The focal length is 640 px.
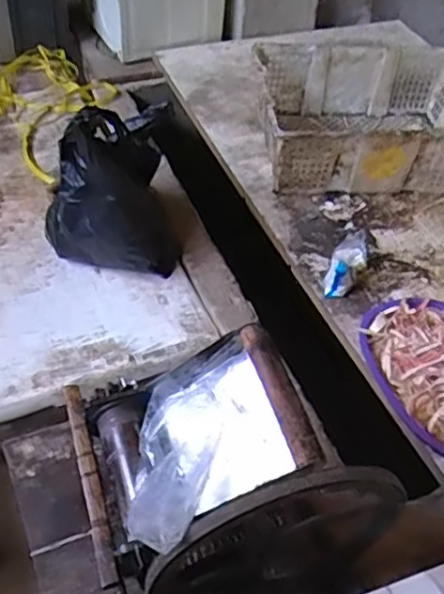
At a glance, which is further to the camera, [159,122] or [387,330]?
[159,122]

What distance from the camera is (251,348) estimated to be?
0.66 metres

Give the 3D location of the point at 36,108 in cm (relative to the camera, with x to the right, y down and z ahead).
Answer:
(-45.2, -45.7, 158.0)

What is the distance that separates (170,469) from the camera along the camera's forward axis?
601mm

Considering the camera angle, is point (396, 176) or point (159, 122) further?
point (396, 176)

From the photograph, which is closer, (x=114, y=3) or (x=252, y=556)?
(x=252, y=556)

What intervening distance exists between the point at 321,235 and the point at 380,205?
167 mm

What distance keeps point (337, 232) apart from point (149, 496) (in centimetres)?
82.2

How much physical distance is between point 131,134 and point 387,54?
725 mm

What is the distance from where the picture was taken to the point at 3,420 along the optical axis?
99.9cm

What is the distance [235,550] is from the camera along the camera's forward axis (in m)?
0.60

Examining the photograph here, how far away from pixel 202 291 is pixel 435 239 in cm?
48.5

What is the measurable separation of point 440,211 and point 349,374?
0.45 metres

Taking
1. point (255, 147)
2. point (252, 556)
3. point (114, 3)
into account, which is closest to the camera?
point (252, 556)

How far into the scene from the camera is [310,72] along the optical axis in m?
1.50

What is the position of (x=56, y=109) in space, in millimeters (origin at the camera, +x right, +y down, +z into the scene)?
(-400, -453, 1573)

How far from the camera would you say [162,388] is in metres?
0.68

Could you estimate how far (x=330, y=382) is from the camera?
61.23 inches

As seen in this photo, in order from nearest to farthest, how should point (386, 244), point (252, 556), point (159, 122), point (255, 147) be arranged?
point (252, 556)
point (159, 122)
point (386, 244)
point (255, 147)

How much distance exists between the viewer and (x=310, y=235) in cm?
127.4

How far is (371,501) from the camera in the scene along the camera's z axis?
0.60 m

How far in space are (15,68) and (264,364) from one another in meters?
1.38

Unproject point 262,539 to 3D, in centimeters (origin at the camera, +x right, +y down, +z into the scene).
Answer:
(3.8, 22.9, 60.1)
